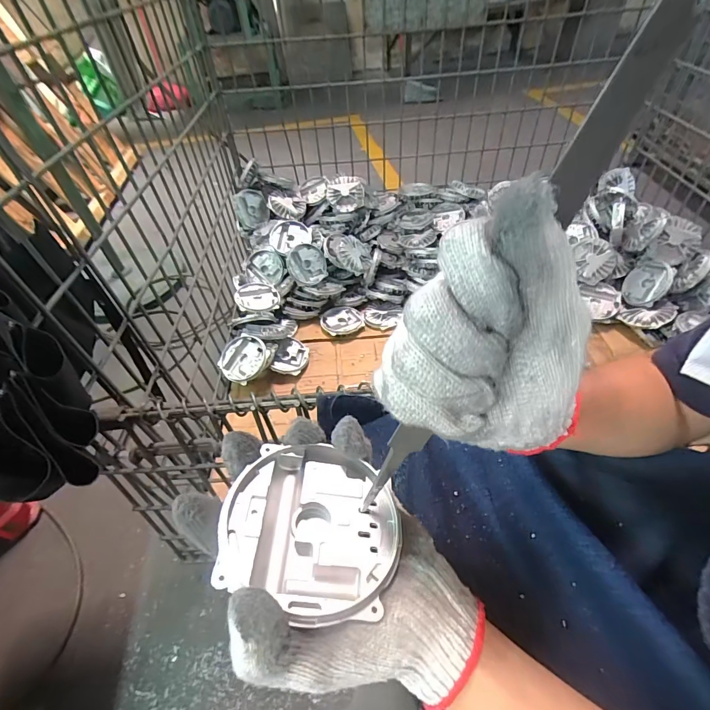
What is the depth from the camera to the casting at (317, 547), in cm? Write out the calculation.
Edges: (218, 535), (402, 535)
Actual span across the line of sight ≈ 11.8 cm
Apparent span = 402 - 218 = 184 px
Focal length ≈ 390 px
Depth = focal length · actual span / apparent span = 390 · 11.8 / 184 = 25.0 cm
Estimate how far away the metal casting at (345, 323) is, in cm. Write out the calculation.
Edges: (319, 321), (364, 321)
Actual span across the line of sight ≈ 11.8 cm
Apparent span = 364 - 319 = 45 px
Depth = focal length · actual span / apparent span = 390 · 11.8 / 45 = 102.3 cm
